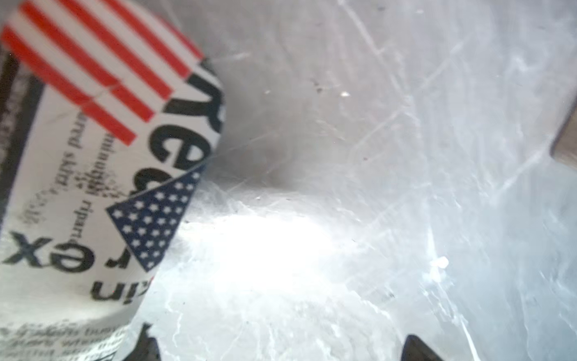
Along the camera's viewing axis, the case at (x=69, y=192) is 81 mm out.
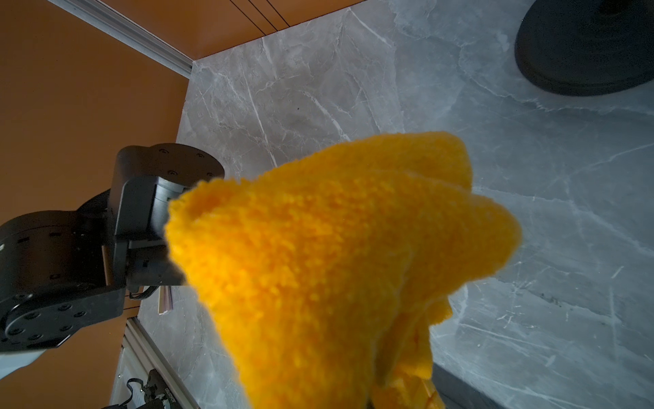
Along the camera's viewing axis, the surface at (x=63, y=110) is 522 mm out.
